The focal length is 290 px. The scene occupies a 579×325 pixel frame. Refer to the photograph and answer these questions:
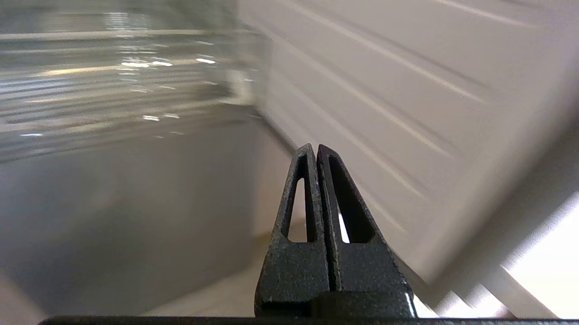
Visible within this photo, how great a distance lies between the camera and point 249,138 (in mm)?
771

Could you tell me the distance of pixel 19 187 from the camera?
54.1cm

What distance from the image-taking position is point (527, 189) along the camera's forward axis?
0.244 metres

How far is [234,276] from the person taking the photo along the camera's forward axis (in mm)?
1110

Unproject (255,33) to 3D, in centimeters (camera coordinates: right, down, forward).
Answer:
(-5.6, -20.4, 46.2)

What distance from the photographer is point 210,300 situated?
1.034 m

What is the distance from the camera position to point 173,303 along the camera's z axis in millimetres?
1003

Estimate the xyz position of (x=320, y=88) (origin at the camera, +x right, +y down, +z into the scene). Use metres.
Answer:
(0.036, -0.094, 0.372)

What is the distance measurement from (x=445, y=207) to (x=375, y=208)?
8.4cm

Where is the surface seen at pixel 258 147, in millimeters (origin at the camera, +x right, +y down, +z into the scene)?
(-90, -41, 804)

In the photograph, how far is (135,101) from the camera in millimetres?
572

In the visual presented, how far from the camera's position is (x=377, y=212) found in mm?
351

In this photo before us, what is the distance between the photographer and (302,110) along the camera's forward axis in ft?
1.370
